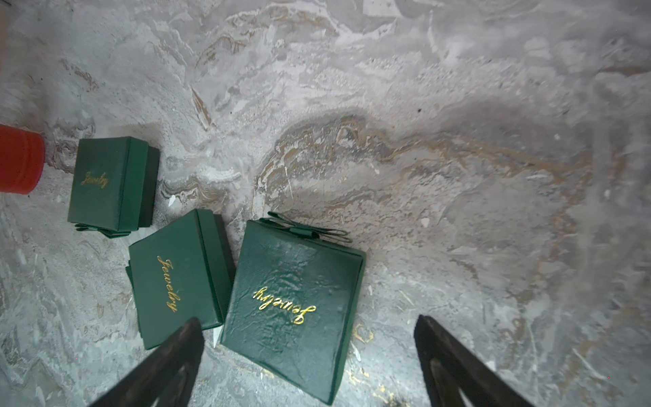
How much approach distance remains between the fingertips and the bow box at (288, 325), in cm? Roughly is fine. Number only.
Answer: 4
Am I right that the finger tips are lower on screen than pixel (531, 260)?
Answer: yes
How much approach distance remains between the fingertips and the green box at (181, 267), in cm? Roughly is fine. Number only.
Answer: 8
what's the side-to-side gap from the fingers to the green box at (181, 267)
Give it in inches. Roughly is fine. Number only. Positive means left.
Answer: 4
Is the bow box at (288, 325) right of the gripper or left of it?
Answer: left
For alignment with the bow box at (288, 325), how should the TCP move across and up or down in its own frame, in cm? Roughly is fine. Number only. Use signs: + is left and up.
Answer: (2, -5)
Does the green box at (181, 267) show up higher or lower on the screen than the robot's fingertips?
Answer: higher
